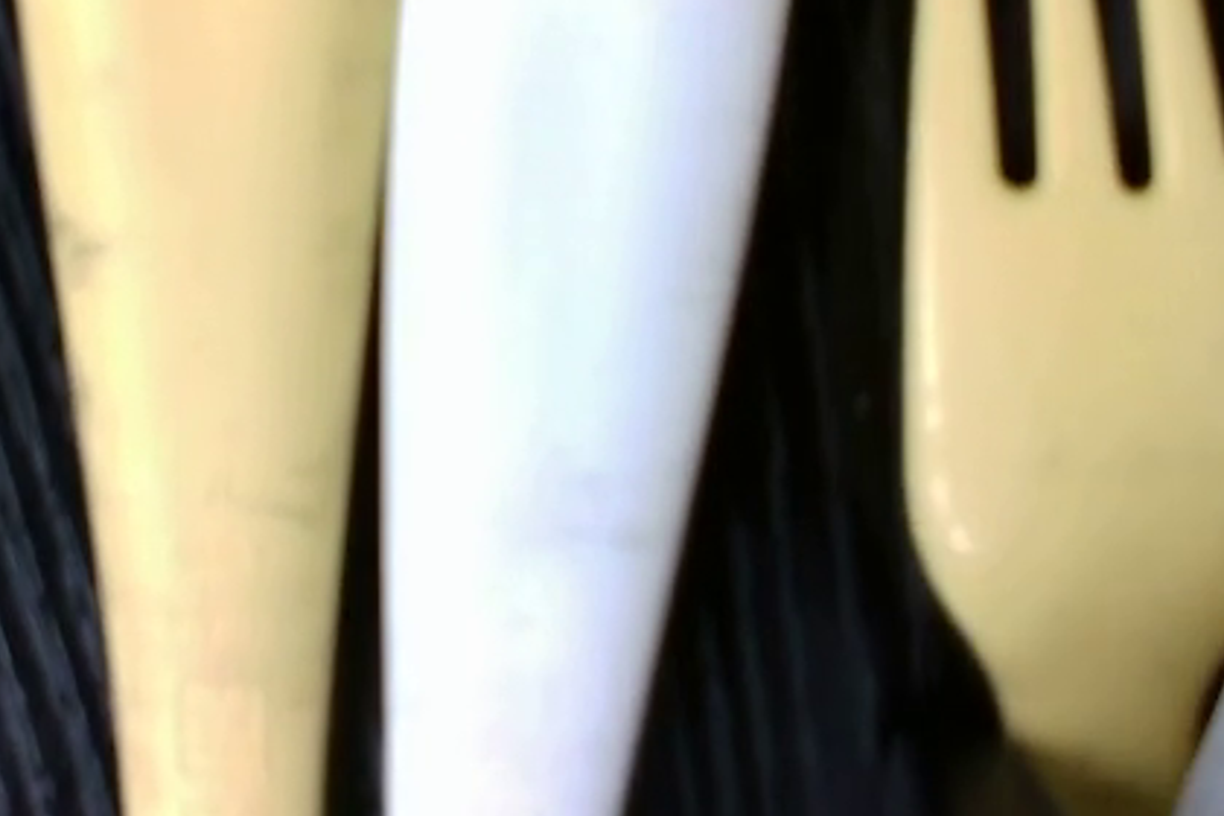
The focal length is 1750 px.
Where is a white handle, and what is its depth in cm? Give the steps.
Location: (561, 342)
Edge pixels: (382, 351), (719, 375)
Size in pixels = sqrt((719 - 382)**2 + (375 - 351)**2) = 338 px
True size ~ 2.0 cm
Depth = focal length * true size / size in pixels = 1750 * 2.0 / 338 = 10.4 cm
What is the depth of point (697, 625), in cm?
11.6
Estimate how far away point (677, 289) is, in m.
0.100
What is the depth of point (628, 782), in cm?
11.9
